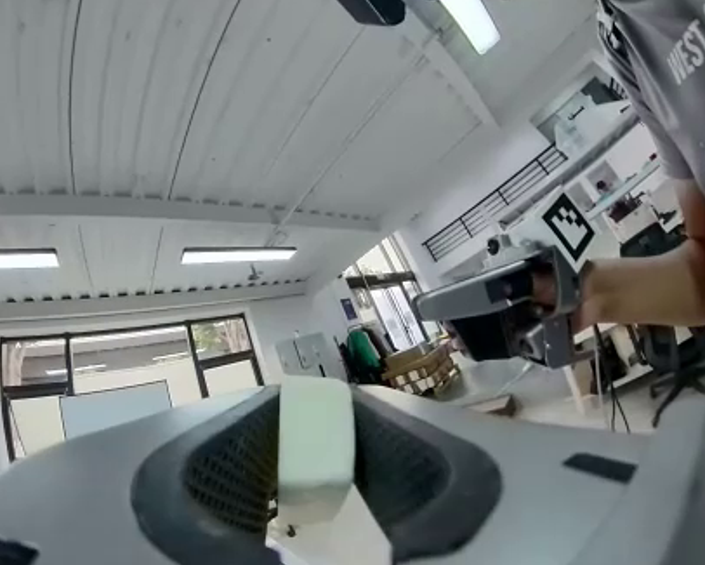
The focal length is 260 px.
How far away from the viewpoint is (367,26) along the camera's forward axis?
119.9cm

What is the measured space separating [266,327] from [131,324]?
204.7 centimetres

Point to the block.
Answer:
(315, 444)

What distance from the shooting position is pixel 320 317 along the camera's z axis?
16.245ft

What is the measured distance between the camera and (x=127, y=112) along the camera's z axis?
37.88 inches

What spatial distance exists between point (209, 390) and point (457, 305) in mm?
3952

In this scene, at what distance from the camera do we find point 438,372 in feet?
13.58

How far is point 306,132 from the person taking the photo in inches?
70.99

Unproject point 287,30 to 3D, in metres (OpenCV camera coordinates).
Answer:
(-0.294, -1.378, 1.037)

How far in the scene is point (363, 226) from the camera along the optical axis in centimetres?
346.6

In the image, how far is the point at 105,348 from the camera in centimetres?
250.4

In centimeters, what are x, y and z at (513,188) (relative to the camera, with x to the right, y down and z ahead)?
(492.9, -271.1, 725.4)

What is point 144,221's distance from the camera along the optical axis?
5.026ft

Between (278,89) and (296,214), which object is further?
(296,214)

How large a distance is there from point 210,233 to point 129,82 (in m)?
1.65

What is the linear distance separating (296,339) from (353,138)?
285.3 centimetres

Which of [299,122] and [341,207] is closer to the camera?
[299,122]

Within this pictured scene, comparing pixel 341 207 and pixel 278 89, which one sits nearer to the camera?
pixel 278 89
